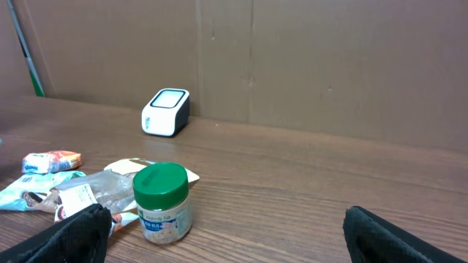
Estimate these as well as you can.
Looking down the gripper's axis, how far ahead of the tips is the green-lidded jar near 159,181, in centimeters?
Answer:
16.2
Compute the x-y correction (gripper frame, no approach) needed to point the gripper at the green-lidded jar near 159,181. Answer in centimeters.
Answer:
8.8 to the left, 10.3 down
